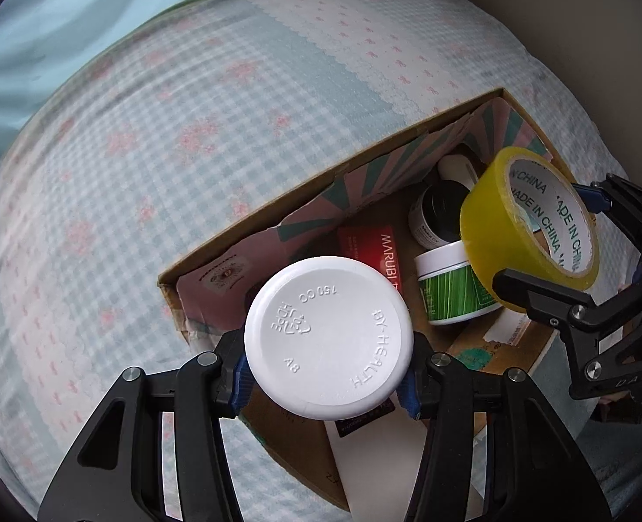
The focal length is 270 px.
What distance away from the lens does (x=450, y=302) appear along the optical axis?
17.5 cm

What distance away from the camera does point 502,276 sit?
0.350 feet

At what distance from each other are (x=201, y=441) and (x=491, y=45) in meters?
0.767

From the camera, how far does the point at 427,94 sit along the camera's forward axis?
0.290 m

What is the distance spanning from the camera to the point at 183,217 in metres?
0.224

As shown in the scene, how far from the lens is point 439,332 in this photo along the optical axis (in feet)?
0.702

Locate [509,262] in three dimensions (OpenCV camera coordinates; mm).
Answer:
(102, 2, 120)

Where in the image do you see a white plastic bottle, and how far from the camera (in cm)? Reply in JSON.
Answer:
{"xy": [329, 338], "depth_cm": 8.4}

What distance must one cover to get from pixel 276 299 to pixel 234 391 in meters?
0.033

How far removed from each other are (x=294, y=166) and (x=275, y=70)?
155mm

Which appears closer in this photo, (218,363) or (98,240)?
(218,363)

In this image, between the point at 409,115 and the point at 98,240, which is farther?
the point at 409,115

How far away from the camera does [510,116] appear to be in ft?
0.609

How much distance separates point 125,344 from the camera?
7.62 inches

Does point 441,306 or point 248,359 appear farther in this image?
point 441,306

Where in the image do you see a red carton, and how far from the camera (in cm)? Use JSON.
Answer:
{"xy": [377, 252], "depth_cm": 20.4}

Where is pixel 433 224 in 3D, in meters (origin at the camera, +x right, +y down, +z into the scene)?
(0.089, -0.028, 0.199)

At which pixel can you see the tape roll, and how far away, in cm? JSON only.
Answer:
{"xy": [490, 218], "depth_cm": 12.8}

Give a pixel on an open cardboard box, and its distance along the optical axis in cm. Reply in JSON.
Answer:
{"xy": [324, 179], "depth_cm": 13.6}

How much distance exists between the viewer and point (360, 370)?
80 mm

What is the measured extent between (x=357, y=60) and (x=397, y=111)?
111 millimetres
